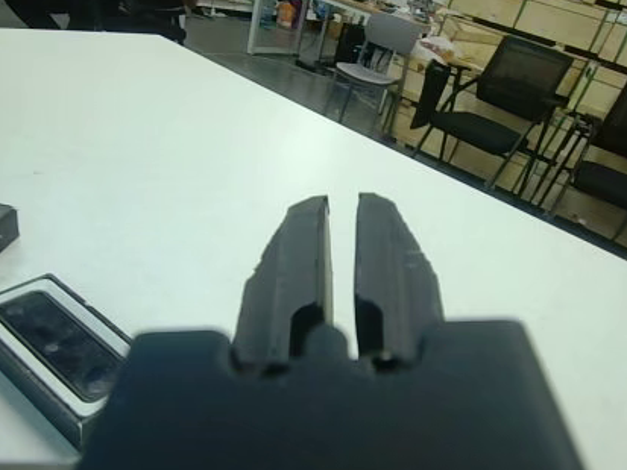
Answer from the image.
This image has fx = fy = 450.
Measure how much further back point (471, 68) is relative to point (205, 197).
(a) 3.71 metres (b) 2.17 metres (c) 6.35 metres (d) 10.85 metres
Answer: (b) 2.17 metres
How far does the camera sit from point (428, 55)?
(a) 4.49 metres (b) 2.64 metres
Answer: (b) 2.64 metres
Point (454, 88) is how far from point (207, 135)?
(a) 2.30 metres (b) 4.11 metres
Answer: (a) 2.30 metres
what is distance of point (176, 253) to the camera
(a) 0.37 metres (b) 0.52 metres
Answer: (a) 0.37 metres
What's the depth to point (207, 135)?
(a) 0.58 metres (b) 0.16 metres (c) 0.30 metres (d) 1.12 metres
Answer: (a) 0.58 metres
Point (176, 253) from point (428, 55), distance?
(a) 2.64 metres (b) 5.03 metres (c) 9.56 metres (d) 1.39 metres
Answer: (a) 2.64 metres
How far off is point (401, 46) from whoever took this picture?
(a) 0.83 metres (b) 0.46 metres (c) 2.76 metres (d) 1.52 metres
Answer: (c) 2.76 metres
